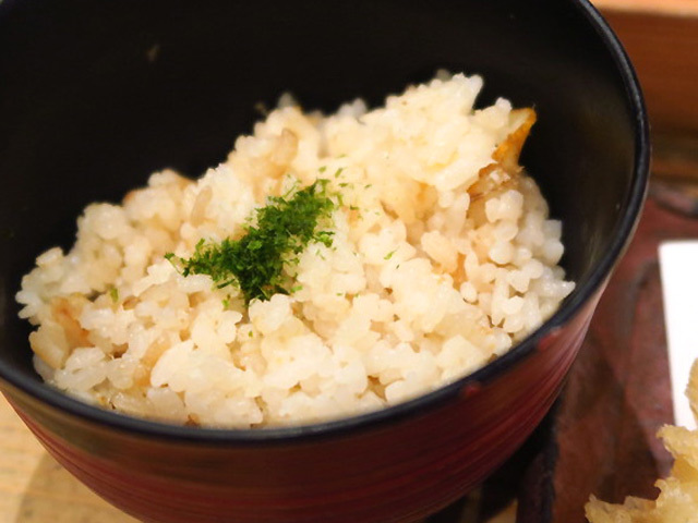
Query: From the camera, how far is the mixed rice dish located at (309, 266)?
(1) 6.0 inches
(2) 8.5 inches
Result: (2)
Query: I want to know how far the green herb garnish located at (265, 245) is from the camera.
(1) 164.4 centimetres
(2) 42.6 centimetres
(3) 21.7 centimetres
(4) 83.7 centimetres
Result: (3)
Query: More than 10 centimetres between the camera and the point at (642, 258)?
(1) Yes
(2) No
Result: (1)
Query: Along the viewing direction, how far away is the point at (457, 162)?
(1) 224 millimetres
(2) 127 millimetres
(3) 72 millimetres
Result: (1)
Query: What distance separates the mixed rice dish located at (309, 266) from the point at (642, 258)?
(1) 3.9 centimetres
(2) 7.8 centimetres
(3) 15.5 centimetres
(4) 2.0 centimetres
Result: (2)
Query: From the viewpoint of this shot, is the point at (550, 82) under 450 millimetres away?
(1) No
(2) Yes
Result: (2)
